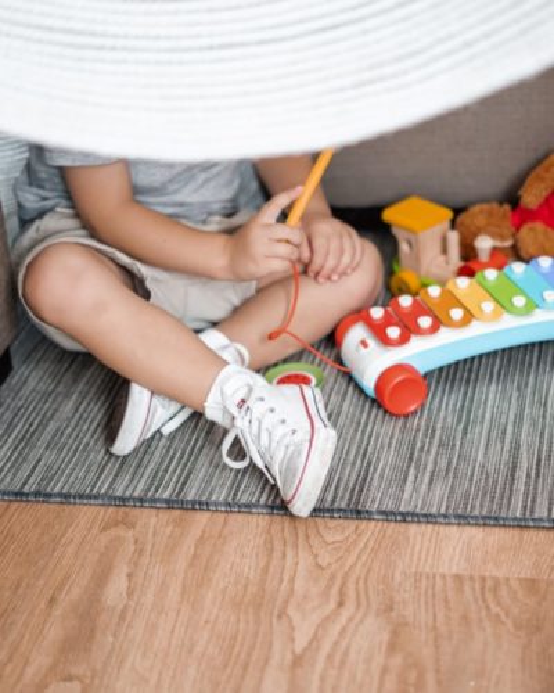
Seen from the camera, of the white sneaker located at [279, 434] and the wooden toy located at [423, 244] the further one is the wooden toy.
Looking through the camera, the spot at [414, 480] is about 1.50 meters away.
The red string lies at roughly 1.72 meters from the camera.
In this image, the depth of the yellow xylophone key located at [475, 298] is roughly 1.65 meters.
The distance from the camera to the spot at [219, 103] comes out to 0.74 meters.
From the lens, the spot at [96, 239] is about 1.67 meters away.
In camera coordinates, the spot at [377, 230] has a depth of 2.00 meters.
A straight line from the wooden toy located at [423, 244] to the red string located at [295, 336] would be 0.21 meters long.
